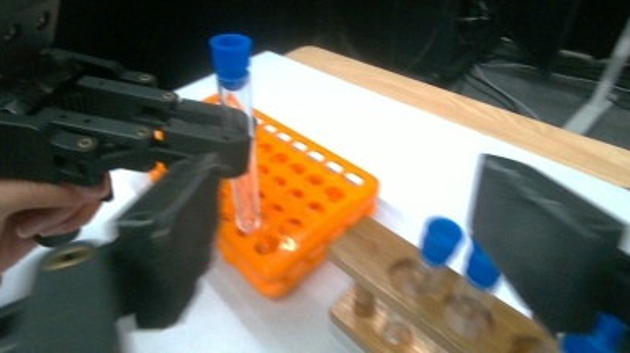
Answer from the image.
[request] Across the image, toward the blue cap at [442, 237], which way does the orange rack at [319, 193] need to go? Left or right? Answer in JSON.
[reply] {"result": "right"}
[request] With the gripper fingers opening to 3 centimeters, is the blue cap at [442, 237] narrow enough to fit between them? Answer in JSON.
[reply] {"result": true}
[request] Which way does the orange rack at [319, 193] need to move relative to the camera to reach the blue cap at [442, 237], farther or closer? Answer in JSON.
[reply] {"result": "closer"}
